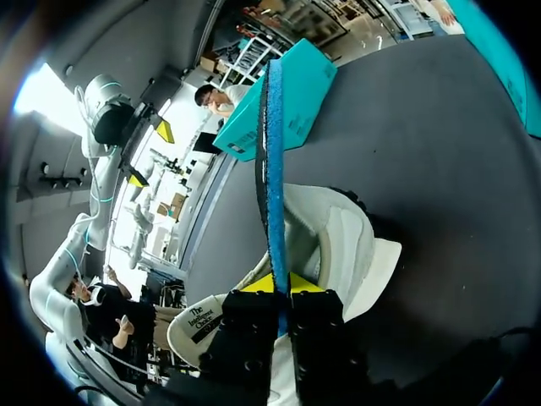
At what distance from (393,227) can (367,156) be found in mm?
108

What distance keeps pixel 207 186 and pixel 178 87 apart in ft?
14.49

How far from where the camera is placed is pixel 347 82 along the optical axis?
318 mm

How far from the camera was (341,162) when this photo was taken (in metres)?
0.25

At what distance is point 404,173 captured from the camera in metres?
0.16

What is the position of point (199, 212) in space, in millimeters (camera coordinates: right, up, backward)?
(-562, -30, -1098)

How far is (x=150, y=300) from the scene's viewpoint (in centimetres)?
327.5

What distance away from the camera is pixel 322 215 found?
4.17 inches

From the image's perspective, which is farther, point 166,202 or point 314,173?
point 166,202

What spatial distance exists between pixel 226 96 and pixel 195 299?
1.54 m

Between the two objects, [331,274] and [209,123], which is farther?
[209,123]

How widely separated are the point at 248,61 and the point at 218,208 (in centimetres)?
358.4

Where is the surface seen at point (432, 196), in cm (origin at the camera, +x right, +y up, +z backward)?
(14.3, 1.1, -12.7)

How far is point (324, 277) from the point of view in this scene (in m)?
0.10

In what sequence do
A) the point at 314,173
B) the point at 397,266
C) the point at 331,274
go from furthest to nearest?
the point at 314,173, the point at 397,266, the point at 331,274

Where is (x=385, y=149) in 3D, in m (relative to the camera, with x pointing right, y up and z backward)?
(0.129, 0.075, -0.192)

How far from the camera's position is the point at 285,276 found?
3.55 inches

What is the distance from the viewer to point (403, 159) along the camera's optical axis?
0.544 ft

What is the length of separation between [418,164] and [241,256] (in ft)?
1.18

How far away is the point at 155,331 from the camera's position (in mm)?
758

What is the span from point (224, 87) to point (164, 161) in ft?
12.61

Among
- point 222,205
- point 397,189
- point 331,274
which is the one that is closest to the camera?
point 331,274

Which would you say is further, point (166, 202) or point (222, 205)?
point (166, 202)
